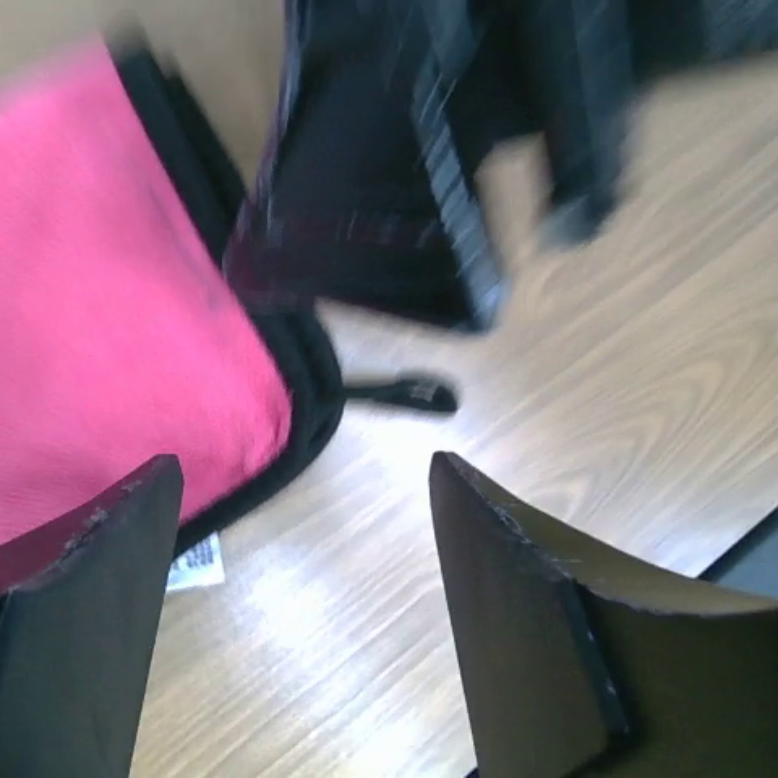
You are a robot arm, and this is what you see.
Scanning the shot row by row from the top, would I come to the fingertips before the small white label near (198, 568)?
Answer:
yes
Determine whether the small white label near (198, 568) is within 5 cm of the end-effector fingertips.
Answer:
no
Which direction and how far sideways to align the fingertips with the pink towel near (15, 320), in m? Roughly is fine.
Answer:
left: 0.09 m
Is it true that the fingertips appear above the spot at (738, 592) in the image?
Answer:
yes
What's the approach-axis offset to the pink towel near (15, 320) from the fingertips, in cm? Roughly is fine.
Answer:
7 cm
